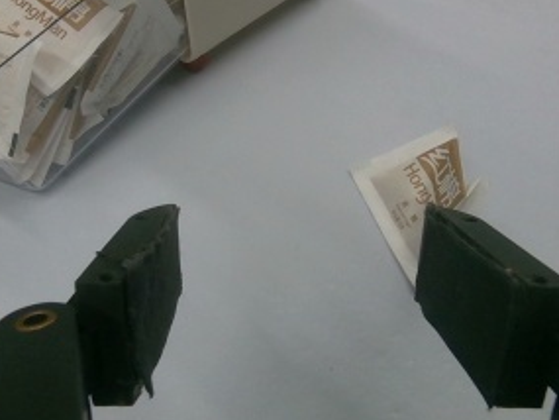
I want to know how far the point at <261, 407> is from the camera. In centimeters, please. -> 14.3 centimetres.
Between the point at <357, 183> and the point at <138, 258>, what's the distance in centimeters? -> 14.5 centimetres.
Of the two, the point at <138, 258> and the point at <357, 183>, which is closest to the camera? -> The point at <138, 258>.
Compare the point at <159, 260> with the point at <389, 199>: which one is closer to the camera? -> The point at <159, 260>.
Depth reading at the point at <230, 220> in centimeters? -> 18.7 centimetres.
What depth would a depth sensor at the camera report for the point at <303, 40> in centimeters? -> 27.4 centimetres.
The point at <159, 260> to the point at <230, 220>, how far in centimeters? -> 10.6 centimetres.
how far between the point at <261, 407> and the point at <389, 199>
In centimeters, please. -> 10.5 centimetres.
